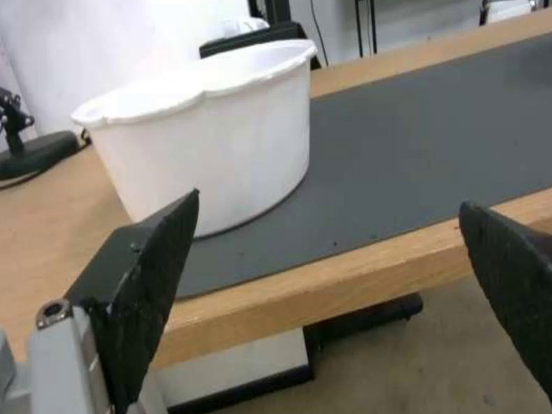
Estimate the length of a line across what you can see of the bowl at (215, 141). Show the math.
Actual size ≈ 18.3 cm
Opposite edges: (113, 182), (310, 105)
Size in the image = √((310 - 113)² + (182 - 105)²) = 212 px
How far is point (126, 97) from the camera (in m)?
0.387
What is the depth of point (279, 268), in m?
0.249
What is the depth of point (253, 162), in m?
0.282
